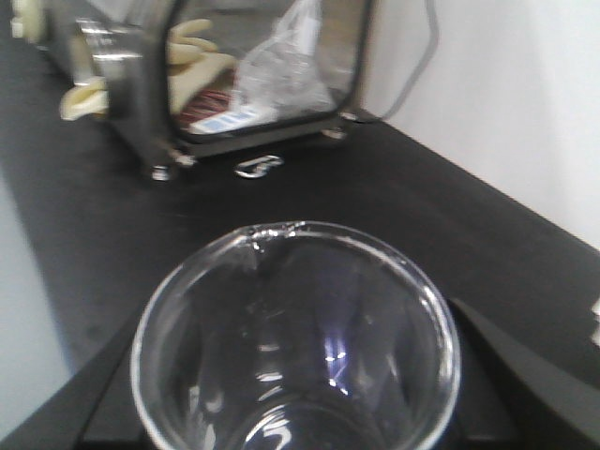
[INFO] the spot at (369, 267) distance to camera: 0.116 metres.
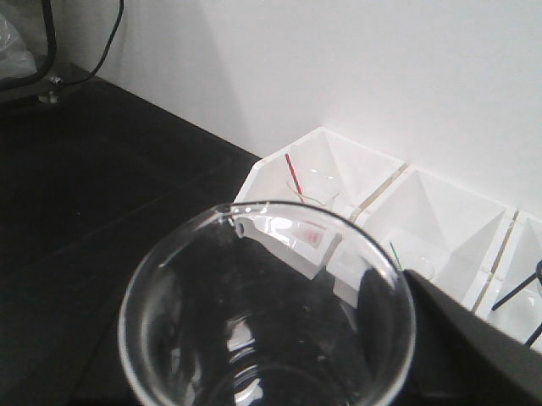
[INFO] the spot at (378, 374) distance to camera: 0.088 metres.
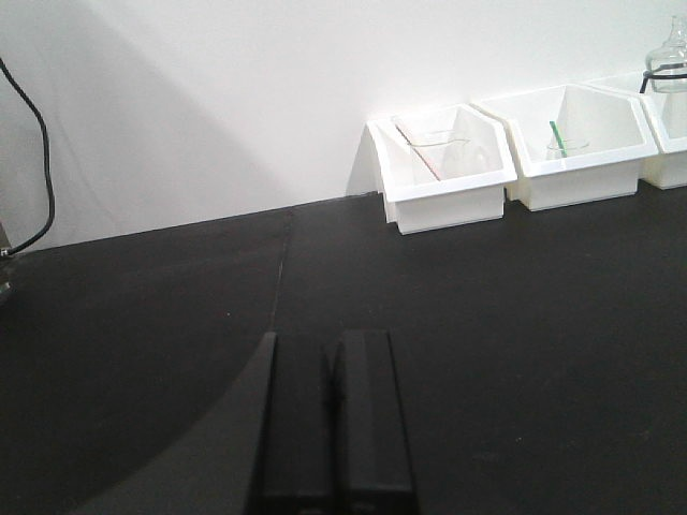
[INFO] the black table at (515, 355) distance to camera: 0.407 metres.
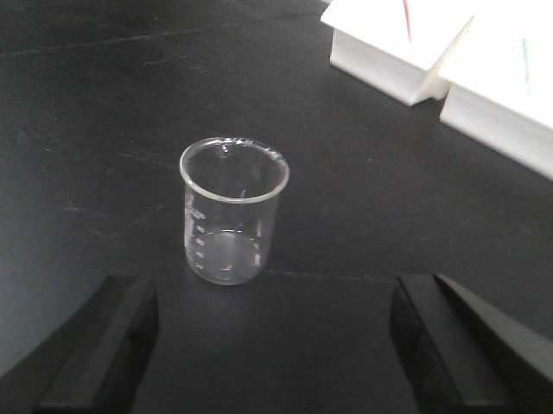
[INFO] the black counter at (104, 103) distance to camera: 0.396 metres.
